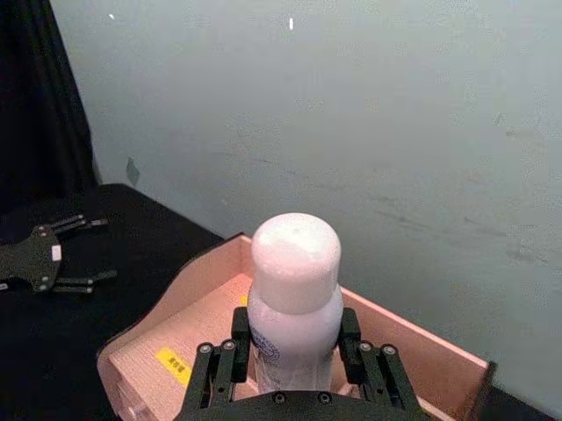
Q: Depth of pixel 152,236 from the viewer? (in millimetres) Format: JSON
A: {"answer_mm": 661}
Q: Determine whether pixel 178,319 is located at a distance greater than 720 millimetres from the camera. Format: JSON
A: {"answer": false}
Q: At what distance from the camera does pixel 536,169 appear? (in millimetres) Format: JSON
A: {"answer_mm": 297}
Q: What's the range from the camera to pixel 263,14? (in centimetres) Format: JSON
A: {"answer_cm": 42.2}
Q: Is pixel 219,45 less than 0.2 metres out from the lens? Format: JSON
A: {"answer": false}
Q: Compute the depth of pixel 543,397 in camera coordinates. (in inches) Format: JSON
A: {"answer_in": 14.4}
